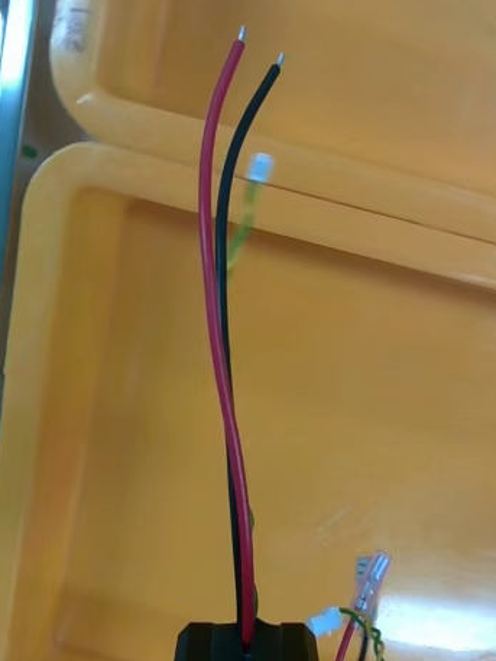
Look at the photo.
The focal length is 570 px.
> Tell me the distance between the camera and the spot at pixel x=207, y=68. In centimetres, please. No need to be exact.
25cm, roughly.
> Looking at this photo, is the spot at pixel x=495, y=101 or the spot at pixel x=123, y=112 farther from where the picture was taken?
The spot at pixel x=495, y=101 sits farther back.
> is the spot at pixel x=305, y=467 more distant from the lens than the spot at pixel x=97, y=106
Yes
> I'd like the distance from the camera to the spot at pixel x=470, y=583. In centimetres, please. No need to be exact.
30cm, roughly.
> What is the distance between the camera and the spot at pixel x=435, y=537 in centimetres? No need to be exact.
Approximately 30cm.
